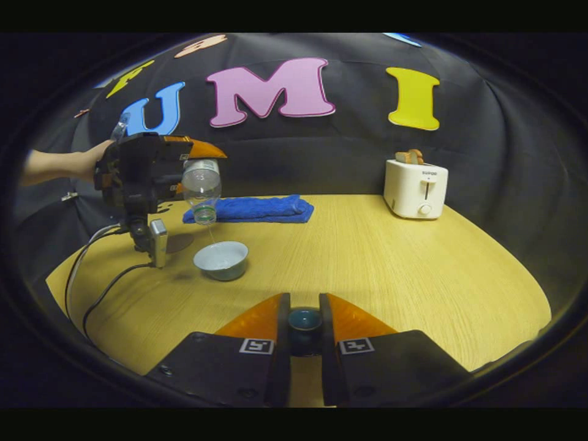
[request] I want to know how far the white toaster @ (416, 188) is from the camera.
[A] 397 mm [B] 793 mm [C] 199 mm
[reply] A
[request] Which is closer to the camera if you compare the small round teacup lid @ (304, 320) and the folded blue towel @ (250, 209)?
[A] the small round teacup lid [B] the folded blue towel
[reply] A
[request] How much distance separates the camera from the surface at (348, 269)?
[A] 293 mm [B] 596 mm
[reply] A
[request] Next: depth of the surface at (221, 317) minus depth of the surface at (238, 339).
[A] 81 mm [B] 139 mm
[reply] B
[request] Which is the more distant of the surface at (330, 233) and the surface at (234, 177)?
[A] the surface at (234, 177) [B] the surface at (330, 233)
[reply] A
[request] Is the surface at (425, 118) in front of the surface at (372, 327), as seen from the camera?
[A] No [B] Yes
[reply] A
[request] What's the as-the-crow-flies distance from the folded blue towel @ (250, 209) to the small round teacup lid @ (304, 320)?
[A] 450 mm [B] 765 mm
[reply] A
